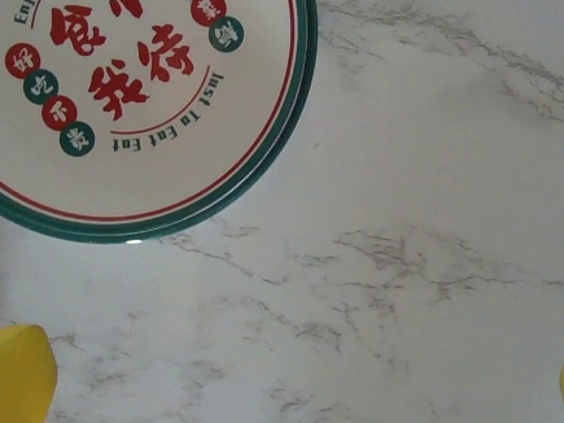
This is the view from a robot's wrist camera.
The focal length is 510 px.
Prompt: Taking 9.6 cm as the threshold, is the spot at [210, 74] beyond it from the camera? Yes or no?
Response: yes

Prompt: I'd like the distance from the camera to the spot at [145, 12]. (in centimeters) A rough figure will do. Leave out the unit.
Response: 24

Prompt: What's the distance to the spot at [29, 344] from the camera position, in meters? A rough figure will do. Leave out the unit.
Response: 0.09

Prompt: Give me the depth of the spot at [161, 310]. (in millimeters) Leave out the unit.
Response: 276

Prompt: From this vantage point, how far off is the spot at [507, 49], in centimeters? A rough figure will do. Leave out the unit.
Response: 26

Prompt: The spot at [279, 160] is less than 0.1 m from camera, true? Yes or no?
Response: no

